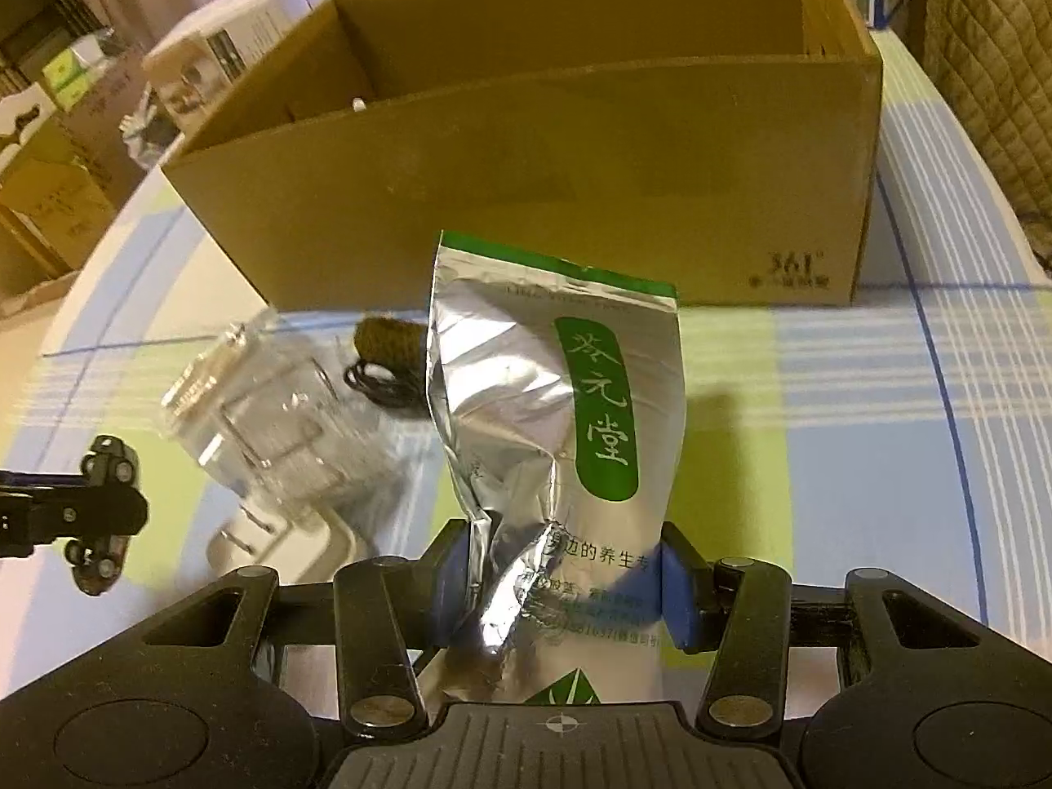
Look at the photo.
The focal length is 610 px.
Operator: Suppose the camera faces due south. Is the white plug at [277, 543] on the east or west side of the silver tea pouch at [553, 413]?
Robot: east
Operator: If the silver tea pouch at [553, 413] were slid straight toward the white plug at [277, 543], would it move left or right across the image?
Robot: left
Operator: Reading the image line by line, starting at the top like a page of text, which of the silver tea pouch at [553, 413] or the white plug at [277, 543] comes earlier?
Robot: the silver tea pouch
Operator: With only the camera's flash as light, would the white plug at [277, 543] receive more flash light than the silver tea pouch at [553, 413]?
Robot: no
